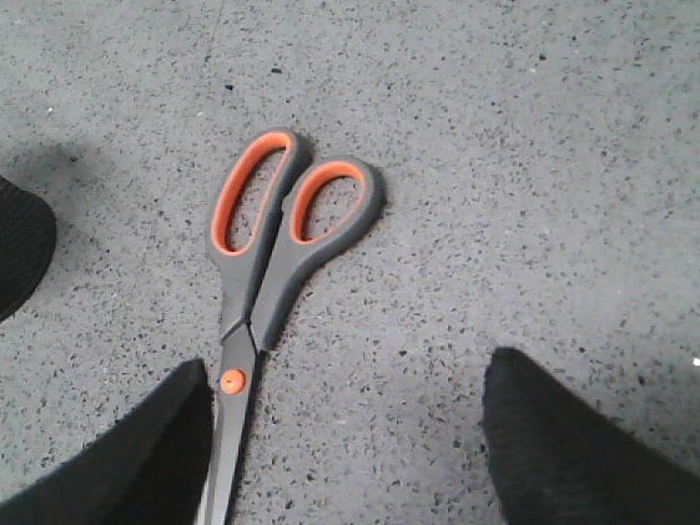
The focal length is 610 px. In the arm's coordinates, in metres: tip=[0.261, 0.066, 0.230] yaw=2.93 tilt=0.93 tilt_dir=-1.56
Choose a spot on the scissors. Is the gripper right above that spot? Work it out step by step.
Scissors: at (266, 286)
Where the gripper would land: (452, 487)
Offset right in the picture: about -0.068 m
Offset up in the picture: about 0.082 m
Picture right, in the arm's axes = (cos(yaw), sin(yaw)) = (cos(2.93), sin(2.93)) = (-0.978, 0.210)
Picture up, in the arm's axes = (-sin(yaw), cos(yaw)) = (-0.210, -0.978)
Move = offset right * picture right + offset up * picture up = -0.068 * (-0.978, 0.210) + 0.082 * (-0.210, -0.978) = (0.049, -0.094) m
Goal = tip + move = (0.261, 0.066) + (0.049, -0.094) = (0.310, -0.028) m
Length of the move = sqrt(0.049^2 + (-0.094)^2) = 0.106 m
Lined up (within 0.02 m)? 0.106 >= 0.02, so no
